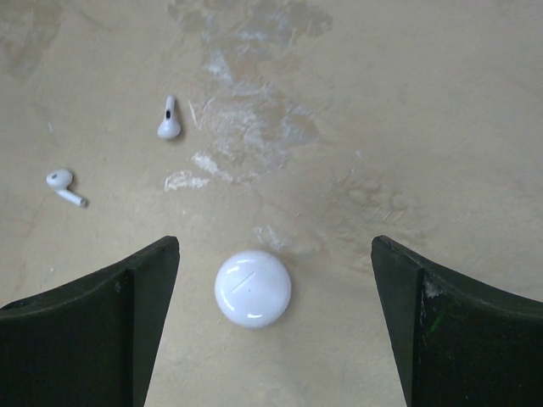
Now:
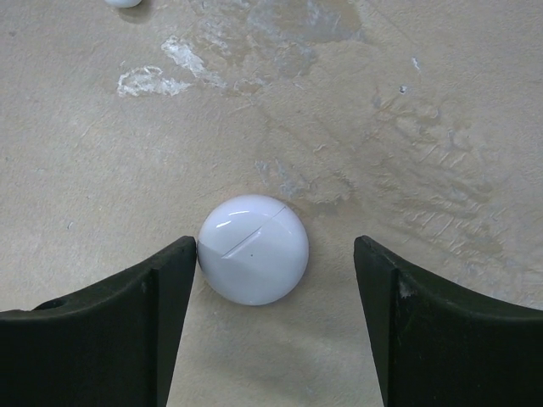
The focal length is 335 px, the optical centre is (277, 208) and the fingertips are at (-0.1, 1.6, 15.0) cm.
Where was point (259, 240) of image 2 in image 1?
[256, 278]
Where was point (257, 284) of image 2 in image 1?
[255, 310]
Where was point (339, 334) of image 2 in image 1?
[322, 353]
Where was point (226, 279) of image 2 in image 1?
[234, 308]
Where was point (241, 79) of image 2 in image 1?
[242, 174]
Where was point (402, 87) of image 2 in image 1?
[351, 170]
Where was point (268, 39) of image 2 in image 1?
[258, 147]
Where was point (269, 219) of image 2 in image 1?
[263, 264]
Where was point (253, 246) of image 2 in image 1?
[251, 283]
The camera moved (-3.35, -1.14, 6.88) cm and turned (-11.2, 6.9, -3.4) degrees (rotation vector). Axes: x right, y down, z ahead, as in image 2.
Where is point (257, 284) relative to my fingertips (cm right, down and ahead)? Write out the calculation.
Match in image 1: (255, 310)
Lens distortion: small
Corrected for the turn = (255, 310) rotated by (11.2, -6.9, 3.4) degrees = (212, 240)
Parallax in x = 212 − 257 = -45 px
Pixels from centre = 212 − 277 = -65 px
Depth = (focal length × move right − pixels from centre × move ahead) ÷ parallax = (335 × (-3.35) − (-65) × 6.88) ÷ (-45) = (-1122.25 − (-447.2)) ÷ (-45) = -675.05 ÷ (-45) = 15.0 cm
Right of the camera = (x − centre x) × depth ÷ focal length = (257 − 277) × 15.0 ÷ 335 = -0.9 cm
Down from the camera = (y − centre y) × depth ÷ focal length = (284 − 208) × 15.0 ÷ 335 = 3.4 cm
From the fingertips = (right, down, depth) − fingertips = (-0.9, 3.4, 15.0) − (-0.1, 1.6, 15.0) = (-0.8, 1.8, 0.0) cm
Between the fingers? maybe
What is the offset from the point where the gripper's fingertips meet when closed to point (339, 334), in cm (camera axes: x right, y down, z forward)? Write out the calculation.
Match in image 1: (322, 353)
Lens distortion: small
Corrected for the turn = (322, 353) rotated by (11.2, -6.9, 3.4) degrees = (274, 281)
Parallax in x = 274 − 339 = -65 px
Pixels from centre = 274 − 277 = -3 px
Depth = (focal length × move right − pixels from centre × move ahead) ÷ parallax = (335 × (-3.35) − (-3) × 6.88) ÷ (-65) = (-1122.25 − (-20.64)) ÷ (-65) = -1101.61 ÷ (-65) = 16.9 cm
Right of the camera = (x − centre x) × depth ÷ focal length = (339 − 277) × 16.9 ÷ 335 = 3.1 cm
Down from the camera = (y − centre y) × depth ÷ focal length = (334 − 208) × 16.9 ÷ 335 = 6.4 cm
From the fingertips = (right, down, depth) − fingertips = (3.1, 6.4, 16.9) − (-0.1, 1.6, 15.0) = (3.2, 4.8, 1.9) cm
Between the fingers? no
